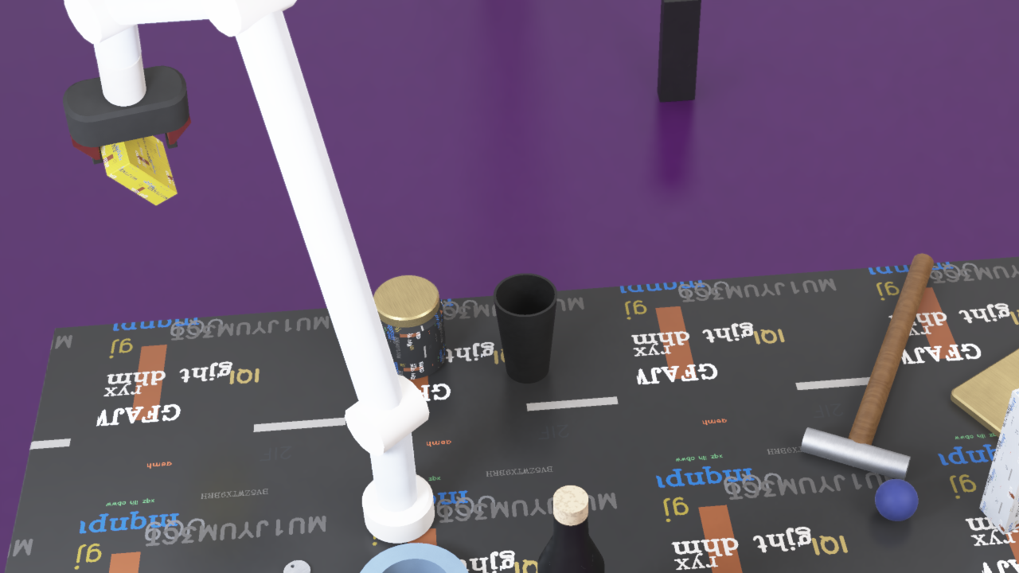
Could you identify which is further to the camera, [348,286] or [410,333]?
[410,333]

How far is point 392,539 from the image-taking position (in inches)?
60.78

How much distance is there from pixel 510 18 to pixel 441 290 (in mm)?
965

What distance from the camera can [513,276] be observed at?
167.6 cm

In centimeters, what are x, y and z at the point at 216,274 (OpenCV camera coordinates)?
(-57.9, -2.4, 299.9)

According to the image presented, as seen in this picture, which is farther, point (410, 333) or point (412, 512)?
point (410, 333)

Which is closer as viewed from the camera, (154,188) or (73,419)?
(154,188)

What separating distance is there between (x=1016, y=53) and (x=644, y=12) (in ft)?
2.828

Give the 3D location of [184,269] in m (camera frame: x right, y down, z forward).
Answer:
(-0.645, -0.034, 3.013)

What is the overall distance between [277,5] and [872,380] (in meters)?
0.801

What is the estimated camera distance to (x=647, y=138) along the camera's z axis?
328.3cm

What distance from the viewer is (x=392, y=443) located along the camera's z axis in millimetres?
1453

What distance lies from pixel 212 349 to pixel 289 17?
205.1cm

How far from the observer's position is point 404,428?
1.453m

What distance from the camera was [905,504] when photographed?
1.526m

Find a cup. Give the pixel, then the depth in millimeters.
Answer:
(526, 331), 1646 millimeters

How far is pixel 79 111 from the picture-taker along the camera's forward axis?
4.816ft

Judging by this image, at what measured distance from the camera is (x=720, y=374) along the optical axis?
1715 millimetres

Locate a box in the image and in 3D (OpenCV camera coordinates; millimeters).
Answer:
(141,168), at (-375, -121, 1550)
